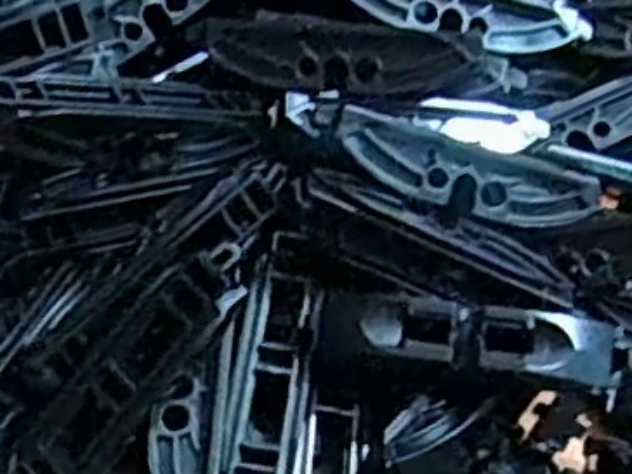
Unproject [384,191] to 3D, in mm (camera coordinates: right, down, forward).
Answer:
(18, -12, 264)

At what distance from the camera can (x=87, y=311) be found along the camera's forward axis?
25.0cm

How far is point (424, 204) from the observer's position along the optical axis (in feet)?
0.876

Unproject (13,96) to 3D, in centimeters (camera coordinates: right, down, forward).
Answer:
(-7.3, -3.4, 24.1)

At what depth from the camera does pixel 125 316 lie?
0.826 feet

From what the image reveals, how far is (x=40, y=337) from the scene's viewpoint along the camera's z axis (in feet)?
0.824

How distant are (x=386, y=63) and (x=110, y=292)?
97 millimetres

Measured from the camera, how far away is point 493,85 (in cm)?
29.1

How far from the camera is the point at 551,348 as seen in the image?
0.805 feet

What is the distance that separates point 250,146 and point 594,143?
10.7 cm

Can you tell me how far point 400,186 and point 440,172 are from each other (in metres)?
0.012

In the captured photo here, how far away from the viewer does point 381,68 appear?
0.907 feet

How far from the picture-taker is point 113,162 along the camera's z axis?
0.262 m

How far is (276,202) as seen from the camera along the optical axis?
0.265 m

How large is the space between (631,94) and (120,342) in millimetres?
171

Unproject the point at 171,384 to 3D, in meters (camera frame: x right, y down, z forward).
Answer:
(-0.036, 0.037, 0.251)

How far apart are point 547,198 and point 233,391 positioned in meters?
0.099
